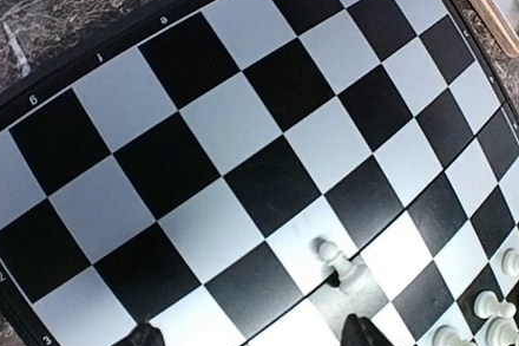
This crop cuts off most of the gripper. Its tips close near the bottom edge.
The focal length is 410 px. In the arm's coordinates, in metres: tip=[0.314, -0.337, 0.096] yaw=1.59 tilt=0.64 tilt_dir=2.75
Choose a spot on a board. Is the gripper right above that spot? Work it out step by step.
Board: at (308, 97)
Going straight down, the gripper lands at: (208, 286)
Offset right in the image: about 0.046 m
Offset up in the image: about 0.078 m
Image right, in the arm's axes = (cos(yaw), sin(yaw)) = (cos(1.59), sin(1.59)) = (-0.019, 1.000)
Image up, in the arm's axes = (-sin(yaw), cos(yaw)) = (-1.000, -0.019)
Move = offset right * image right + offset up * image up = 0.046 * (-0.019, 1.000) + 0.078 * (-1.000, -0.019) = (-0.079, 0.045) m
New position = tip + move = (0.314, -0.337) + (-0.079, 0.045) = (0.235, -0.292) m
Length of the move = sqrt((-0.079)^2 + 0.045^2) = 0.091 m
Lined up (within 0.02 m)? 0.091 >= 0.02, so no
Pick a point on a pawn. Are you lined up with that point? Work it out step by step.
Pawn: at (447, 341)
Going straight down, the gripper lands at: (208, 286)
Offset right in the image: about 0.119 m
Offset up in the image: about -0.045 m
Image right, in the arm's axes = (cos(yaw), sin(yaw)) = (cos(1.59), sin(1.59)) = (-0.019, 1.000)
Image up, in the arm's axes = (-sin(yaw), cos(yaw)) = (-1.000, -0.019)
Move = offset right * image right + offset up * image up = 0.119 * (-0.019, 1.000) + (-0.045) * (-1.000, -0.019) = (0.043, 0.120) m
New position = tip + move = (0.314, -0.337) + (0.043, 0.120) = (0.357, -0.217) m
Length of the move = sqrt(0.043^2 + 0.120^2) = 0.127 m
Lined up (within 0.02 m)? 0.127 >= 0.02, so no
